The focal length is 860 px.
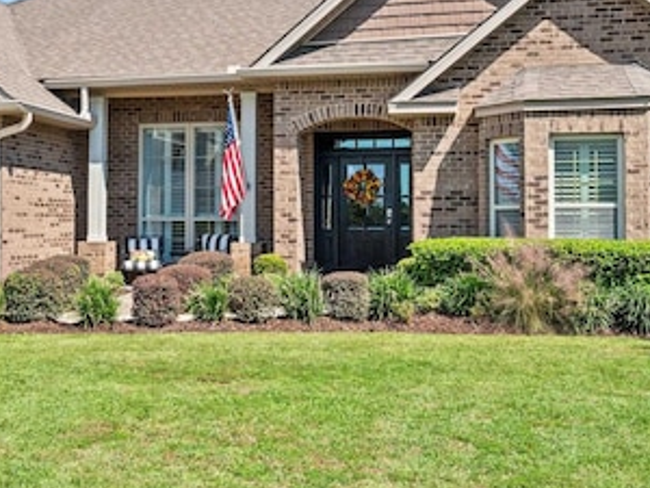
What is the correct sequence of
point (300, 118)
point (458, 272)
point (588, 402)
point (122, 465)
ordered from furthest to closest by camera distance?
point (300, 118), point (458, 272), point (588, 402), point (122, 465)

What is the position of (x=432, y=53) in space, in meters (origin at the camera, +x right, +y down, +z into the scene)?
(1.77, -3.20, 14.56)

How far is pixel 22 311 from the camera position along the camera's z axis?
1117 centimetres

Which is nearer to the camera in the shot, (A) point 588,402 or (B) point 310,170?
(A) point 588,402

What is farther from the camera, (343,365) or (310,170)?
(310,170)

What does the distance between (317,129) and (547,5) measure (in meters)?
4.40

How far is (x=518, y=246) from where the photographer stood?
38.7 feet

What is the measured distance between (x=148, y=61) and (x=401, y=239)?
19.0ft

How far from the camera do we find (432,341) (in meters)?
9.97

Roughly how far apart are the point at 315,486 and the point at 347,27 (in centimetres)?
1130

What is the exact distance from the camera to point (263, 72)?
14.6 meters

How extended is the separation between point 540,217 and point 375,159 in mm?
4073

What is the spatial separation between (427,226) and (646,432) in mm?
7867

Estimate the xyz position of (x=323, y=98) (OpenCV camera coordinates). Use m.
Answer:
(-0.03, -2.52, 14.90)

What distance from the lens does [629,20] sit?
44.5ft

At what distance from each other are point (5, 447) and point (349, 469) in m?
2.31

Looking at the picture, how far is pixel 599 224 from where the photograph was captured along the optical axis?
12.7 meters

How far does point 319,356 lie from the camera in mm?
8908

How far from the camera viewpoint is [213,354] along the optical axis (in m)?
8.93

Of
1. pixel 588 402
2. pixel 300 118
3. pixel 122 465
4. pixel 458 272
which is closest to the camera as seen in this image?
pixel 122 465

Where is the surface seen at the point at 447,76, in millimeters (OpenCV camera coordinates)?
(1923, -2664, 13899)

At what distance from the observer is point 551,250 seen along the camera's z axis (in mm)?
11606

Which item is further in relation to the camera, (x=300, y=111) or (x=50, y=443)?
(x=300, y=111)
